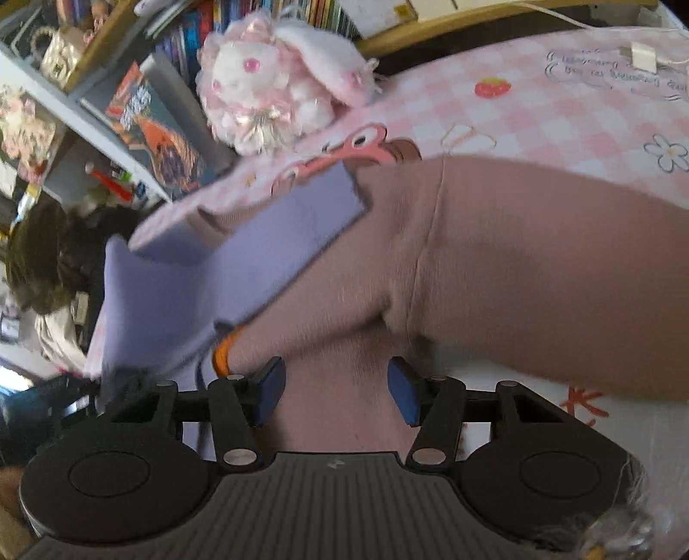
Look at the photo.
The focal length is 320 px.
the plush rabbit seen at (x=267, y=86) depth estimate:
30.3 cm
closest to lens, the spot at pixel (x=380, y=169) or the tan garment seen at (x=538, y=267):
the tan garment seen at (x=538, y=267)
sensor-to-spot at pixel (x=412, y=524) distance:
3.9 cm
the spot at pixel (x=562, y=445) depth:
5.0 cm
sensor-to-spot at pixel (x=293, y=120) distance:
33.6 cm
